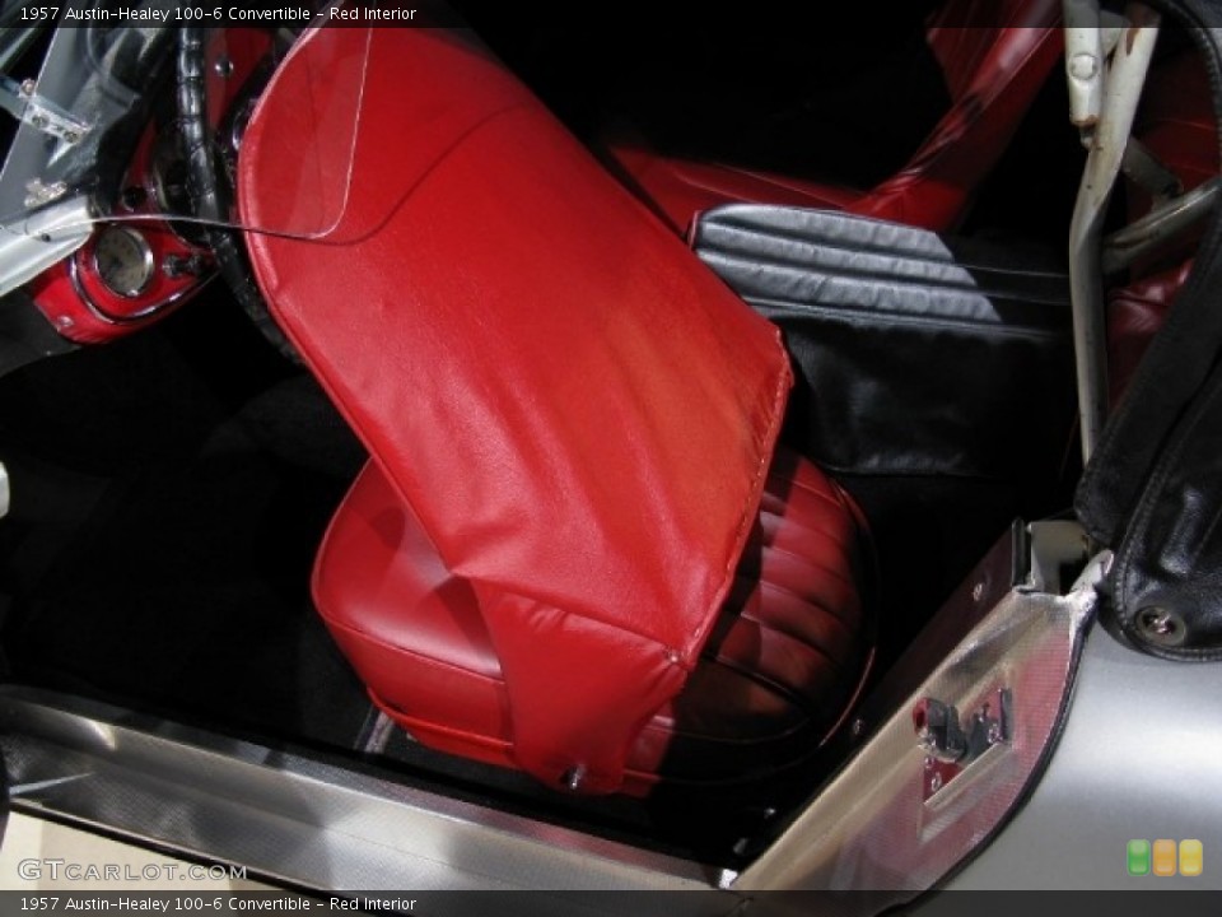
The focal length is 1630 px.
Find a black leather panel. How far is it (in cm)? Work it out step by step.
Position in the image: (908, 343)
Endpoints: (698, 224), (1068, 434)
Apparent size = √((1068 - 698)² + (434 - 224)²) = 425 px
Actual size ≈ 46.4 cm
Distance from the camera = focal length · actual size / apparent size = 1630 · 46.4 / 425 = 178.0 cm
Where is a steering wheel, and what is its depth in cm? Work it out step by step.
Position in the image: (219, 177)
Endpoints: (186, 27), (288, 358)
Apparent size = √((288 - 186)² + (358 - 27)²) = 346 px
Actual size ≈ 29.6 cm
Distance from the camera = focal length · actual size / apparent size = 1630 · 29.6 / 346 = 139.4 cm
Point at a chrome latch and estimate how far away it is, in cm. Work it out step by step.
Position in the image: (960, 736)
Endpoints: (922, 774), (1012, 699)
Apparent size = √((1012 - 922)² + (774 - 699)²) = 117 px
Actual size ≈ 9.6 cm
Distance from the camera = focal length · actual size / apparent size = 1630 · 9.6 / 117 = 133.7 cm
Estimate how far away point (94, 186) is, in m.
1.352
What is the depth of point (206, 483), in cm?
210.4
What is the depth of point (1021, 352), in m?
1.750
